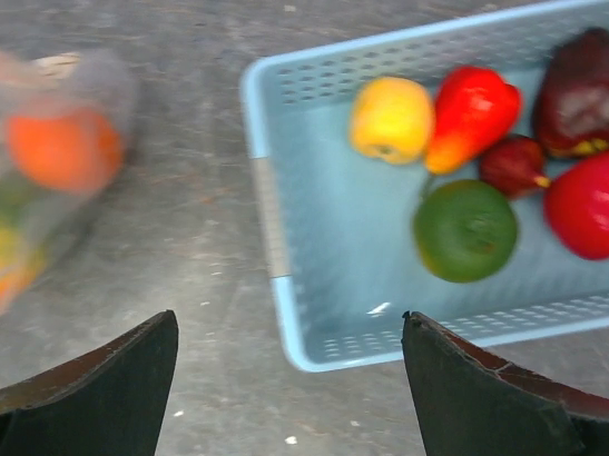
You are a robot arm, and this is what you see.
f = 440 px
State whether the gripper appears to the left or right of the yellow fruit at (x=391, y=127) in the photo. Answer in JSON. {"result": "left"}
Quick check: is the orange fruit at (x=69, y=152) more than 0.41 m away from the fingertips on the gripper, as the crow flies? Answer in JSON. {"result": false}
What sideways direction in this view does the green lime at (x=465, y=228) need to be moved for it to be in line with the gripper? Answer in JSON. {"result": "left"}
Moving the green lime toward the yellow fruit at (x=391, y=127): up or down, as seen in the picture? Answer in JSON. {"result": "up"}
